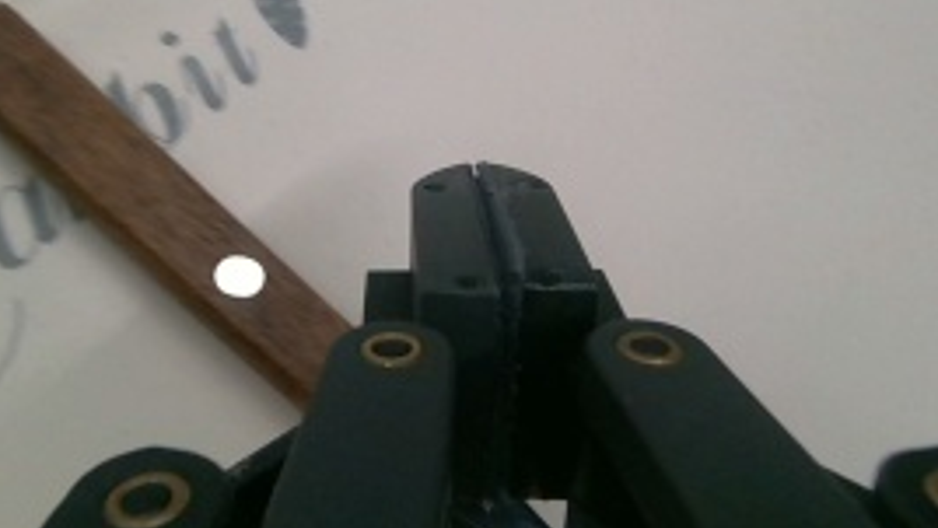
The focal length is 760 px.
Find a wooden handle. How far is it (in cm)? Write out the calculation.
Location: (127, 197)
Edges: (112, 233), (176, 163)
Size in pixels = sqrt((176 - 112)**2 + (233 - 163)**2) = 95 px
True size ~ 1.4 cm
Depth = focal length * true size / size in pixels = 760 * 1.4 / 95 = 11.2 cm
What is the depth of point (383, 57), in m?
0.142
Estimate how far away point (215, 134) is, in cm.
12.9
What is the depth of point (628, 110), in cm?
14.8
